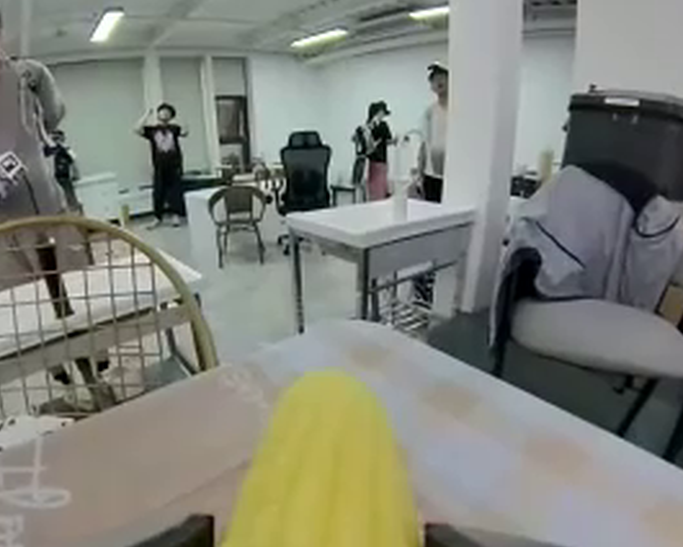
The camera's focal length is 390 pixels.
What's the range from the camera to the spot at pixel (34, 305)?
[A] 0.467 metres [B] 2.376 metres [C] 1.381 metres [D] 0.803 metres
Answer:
D
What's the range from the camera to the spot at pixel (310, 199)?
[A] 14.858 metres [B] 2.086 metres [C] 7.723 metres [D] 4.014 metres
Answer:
D
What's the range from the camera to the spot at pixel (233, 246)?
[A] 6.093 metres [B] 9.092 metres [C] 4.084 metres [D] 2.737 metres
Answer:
C
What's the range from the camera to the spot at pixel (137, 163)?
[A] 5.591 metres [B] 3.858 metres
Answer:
A
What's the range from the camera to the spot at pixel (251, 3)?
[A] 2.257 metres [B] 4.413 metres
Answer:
B
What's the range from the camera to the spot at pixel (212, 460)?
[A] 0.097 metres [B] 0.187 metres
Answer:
B
